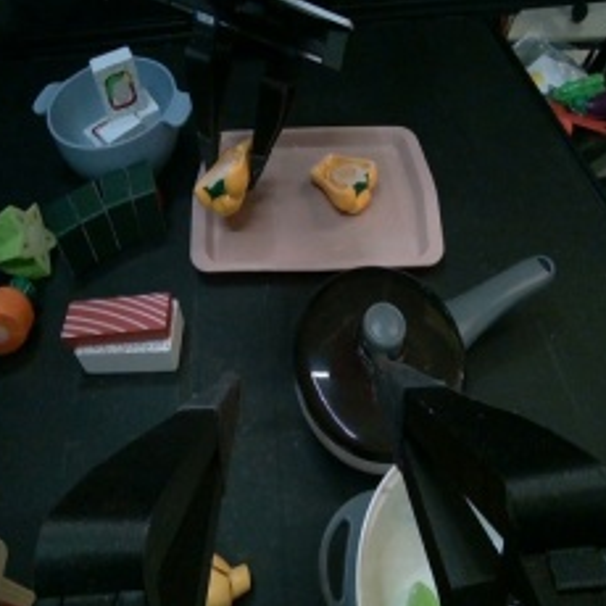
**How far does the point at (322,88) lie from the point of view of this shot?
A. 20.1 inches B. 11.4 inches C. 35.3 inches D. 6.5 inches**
A

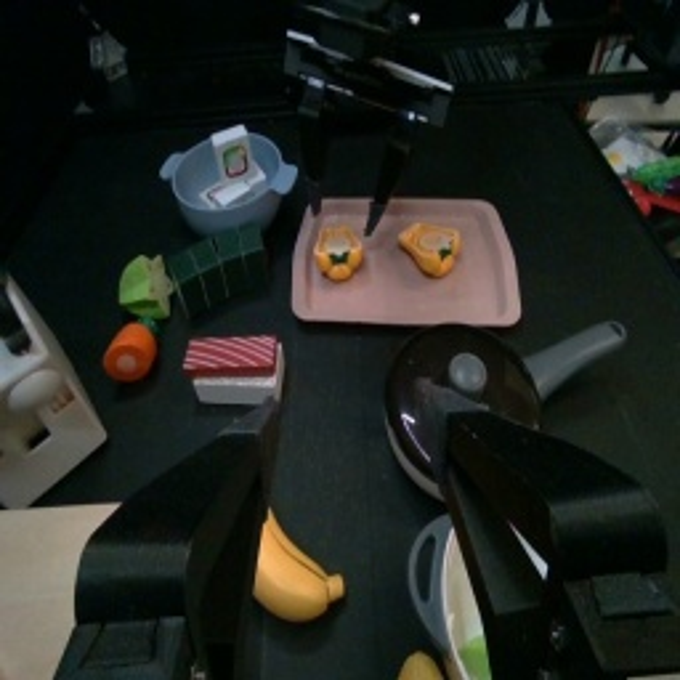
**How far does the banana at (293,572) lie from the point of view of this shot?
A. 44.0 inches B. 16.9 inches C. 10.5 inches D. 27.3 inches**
C

